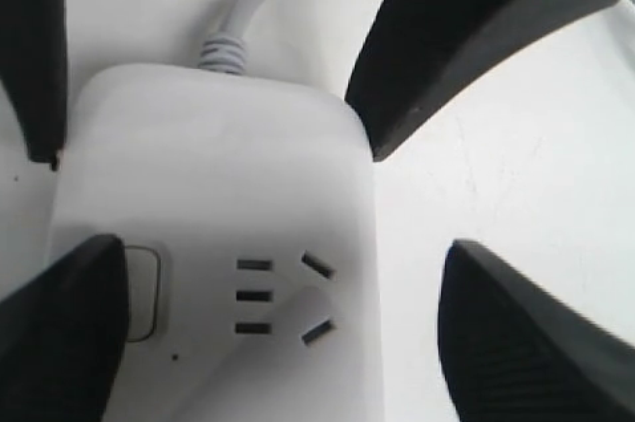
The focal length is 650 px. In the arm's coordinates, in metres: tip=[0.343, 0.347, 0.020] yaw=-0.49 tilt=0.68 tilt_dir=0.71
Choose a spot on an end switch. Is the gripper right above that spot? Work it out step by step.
End switch: at (146, 291)
Spot straight below the gripper: (258, 319)
Offset right in the image ≈ -0.023 m
Offset up in the image ≈ 0.006 m
Image right, in the arm's axes = (cos(yaw), sin(yaw)) = (cos(-0.49), sin(-0.49)) = (0.882, -0.471)
Image up, in the arm's axes = (-sin(yaw), cos(yaw)) = (0.471, 0.882)
Move = offset right × image right + offset up × image up = -0.023 × (0.882, -0.471) + 0.006 × (0.471, 0.882) = (-0.017, 0.016) m
New position = tip + move = (0.343, 0.347) + (-0.017, 0.016) = (0.326, 0.363) m
Distance to move = √((-0.017)² + 0.016²) = 0.023 m
Lined up (within 0.02 m)? 0.023 ≥ 0.02, so no
